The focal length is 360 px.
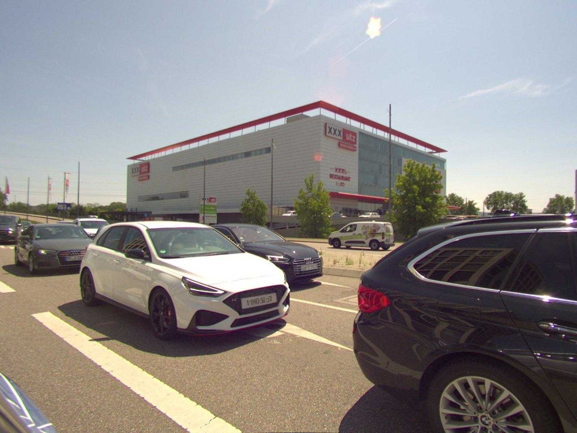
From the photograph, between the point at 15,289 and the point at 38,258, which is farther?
the point at 38,258

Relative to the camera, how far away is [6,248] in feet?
69.5

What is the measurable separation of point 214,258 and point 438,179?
103ft

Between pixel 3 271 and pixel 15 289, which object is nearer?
pixel 15 289

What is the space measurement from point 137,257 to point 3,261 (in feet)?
42.3

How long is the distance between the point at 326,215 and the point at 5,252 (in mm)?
29836

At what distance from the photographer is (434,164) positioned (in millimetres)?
33125

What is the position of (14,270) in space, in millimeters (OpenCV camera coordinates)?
(-8388, 1613, 11343)

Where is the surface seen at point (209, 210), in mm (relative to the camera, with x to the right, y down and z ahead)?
(-12293, -848, 56902)

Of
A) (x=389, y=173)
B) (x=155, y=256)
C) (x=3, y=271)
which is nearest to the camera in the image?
(x=155, y=256)

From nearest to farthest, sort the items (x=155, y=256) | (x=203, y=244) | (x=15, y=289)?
(x=155, y=256)
(x=203, y=244)
(x=15, y=289)

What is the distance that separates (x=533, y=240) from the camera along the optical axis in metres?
1.98

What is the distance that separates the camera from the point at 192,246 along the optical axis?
246 inches

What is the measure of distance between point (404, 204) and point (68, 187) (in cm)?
7039

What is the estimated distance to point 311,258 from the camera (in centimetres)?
795

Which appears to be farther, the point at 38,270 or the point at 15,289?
the point at 38,270

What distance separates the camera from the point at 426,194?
110 ft

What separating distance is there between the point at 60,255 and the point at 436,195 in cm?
2955

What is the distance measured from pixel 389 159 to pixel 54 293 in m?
27.1

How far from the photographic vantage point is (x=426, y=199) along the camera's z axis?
32187 millimetres

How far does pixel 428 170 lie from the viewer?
33.4m

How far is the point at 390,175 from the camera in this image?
30.3 metres

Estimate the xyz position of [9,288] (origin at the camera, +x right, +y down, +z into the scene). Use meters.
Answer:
(-6.24, 1.56, 8.29)
